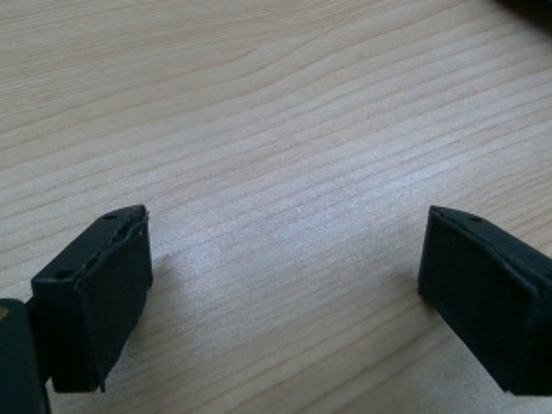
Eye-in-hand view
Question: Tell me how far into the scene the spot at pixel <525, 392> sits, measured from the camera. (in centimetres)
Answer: 6.8

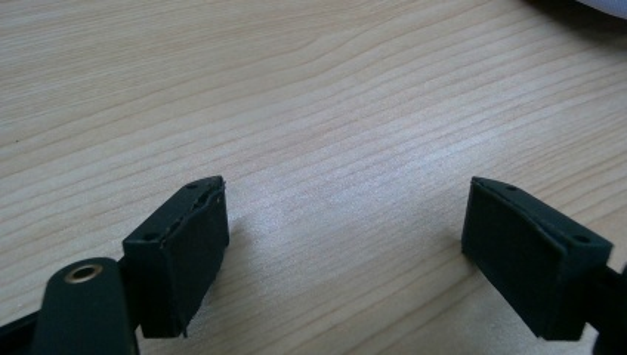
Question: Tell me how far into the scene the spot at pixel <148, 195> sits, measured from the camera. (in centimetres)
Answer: 11.4

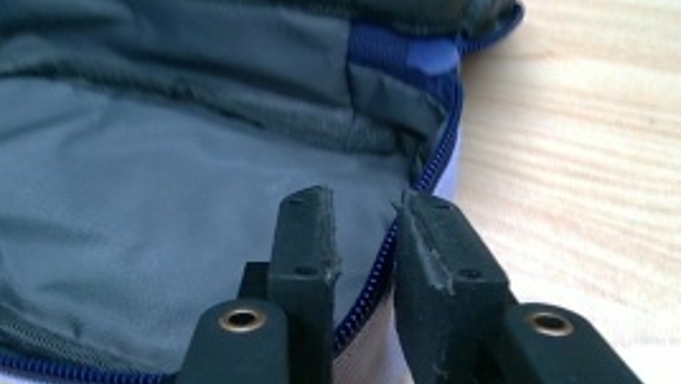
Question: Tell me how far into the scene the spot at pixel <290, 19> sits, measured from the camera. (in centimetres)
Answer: 15.7

